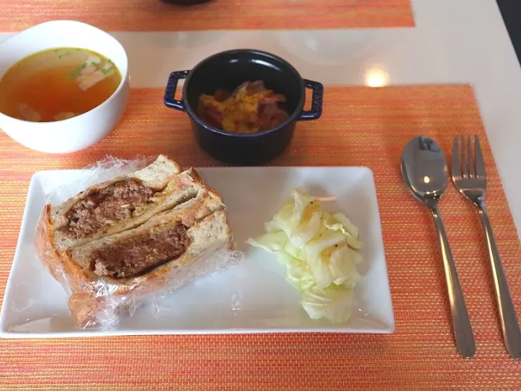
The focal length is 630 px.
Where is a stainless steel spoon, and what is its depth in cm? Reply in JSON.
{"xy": [430, 192], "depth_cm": 50.8}
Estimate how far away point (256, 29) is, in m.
0.625
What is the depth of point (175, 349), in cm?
44.7
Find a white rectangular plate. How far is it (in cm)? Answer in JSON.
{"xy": [228, 286], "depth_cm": 46.3}
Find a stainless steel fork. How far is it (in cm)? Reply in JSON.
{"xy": [475, 193], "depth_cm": 50.9}
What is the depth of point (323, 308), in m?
0.435
